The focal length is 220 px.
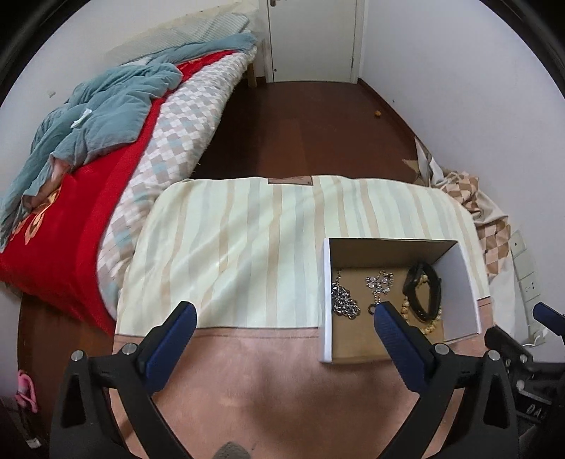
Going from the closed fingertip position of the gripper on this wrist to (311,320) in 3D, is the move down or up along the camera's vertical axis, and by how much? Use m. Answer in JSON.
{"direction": "down", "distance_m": 0.060}

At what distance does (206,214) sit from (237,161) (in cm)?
84.9

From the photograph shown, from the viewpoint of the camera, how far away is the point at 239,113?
1377 millimetres

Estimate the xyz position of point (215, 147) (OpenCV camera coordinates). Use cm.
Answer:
(-40.7, -54.3, 115.0)

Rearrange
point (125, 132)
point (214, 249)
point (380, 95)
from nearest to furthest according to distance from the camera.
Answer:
point (214, 249) < point (125, 132) < point (380, 95)

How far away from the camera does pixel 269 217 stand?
0.305 meters

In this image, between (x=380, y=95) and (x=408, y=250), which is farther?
(x=380, y=95)

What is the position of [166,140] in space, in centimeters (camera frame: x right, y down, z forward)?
(-28.3, -23.7, 42.5)

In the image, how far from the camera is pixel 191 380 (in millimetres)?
199

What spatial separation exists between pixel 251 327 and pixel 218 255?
0.339 feet

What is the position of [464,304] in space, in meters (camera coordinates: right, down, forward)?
(0.213, 0.077, 0.182)

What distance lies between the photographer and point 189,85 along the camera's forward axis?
1.964ft

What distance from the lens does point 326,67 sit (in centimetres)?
159.8

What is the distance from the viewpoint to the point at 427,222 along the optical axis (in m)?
0.300

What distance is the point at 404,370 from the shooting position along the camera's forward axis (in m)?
0.069

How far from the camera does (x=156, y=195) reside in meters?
0.356

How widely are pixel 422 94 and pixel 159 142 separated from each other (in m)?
1.372

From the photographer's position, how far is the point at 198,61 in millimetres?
806

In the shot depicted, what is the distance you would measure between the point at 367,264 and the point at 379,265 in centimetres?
1.8

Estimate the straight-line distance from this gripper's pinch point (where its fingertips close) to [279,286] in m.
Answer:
0.132

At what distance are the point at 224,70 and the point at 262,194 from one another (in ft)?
2.909

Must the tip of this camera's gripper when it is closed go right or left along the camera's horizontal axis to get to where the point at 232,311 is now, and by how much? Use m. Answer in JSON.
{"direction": "left", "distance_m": 0.060}

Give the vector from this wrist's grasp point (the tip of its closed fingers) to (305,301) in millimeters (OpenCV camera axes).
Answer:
(26, 39, 121)

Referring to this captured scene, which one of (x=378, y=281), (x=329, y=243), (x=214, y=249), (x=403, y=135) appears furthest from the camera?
(x=403, y=135)

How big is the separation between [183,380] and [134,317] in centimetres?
11.2

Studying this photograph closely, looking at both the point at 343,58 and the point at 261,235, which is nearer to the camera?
the point at 261,235

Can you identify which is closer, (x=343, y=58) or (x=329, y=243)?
(x=329, y=243)
